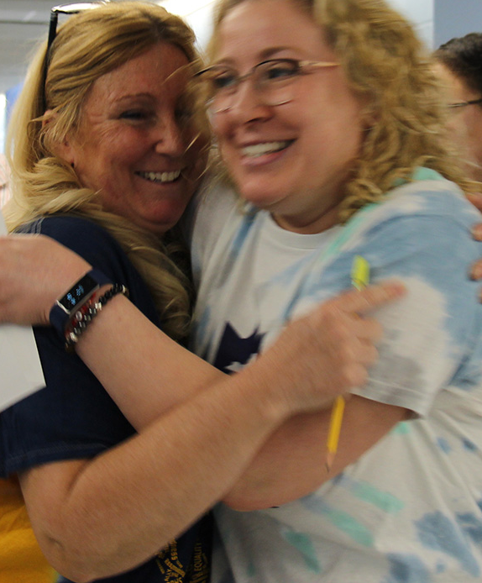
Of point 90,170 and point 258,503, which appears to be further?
point 90,170

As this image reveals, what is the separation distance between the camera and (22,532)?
1082 mm

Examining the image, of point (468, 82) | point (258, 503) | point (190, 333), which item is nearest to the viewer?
point (258, 503)

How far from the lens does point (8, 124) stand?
1.53 metres

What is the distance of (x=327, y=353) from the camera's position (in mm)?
862

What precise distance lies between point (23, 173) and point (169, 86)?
0.33m

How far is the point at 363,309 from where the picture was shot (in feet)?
2.90

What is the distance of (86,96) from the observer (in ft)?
4.62

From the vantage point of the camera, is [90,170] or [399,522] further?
[90,170]

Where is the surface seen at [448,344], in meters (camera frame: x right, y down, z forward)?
(0.26, 0.07, 0.92)

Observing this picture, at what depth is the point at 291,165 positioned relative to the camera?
115 centimetres

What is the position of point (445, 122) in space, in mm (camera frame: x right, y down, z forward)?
(349, -289, 1243)

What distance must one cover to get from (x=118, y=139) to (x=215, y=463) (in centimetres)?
76

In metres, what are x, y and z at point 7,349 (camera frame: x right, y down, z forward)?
(-0.33, 0.08, 1.03)

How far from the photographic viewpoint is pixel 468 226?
3.30 ft

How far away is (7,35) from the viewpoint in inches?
330

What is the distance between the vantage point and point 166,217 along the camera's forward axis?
150 cm

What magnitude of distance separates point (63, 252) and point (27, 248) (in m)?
0.05

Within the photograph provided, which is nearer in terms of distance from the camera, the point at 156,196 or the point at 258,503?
the point at 258,503

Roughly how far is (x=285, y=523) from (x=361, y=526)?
12cm

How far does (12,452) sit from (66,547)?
0.47 feet

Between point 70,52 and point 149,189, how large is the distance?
0.30 metres

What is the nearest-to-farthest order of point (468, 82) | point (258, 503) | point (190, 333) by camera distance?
point (258, 503)
point (190, 333)
point (468, 82)
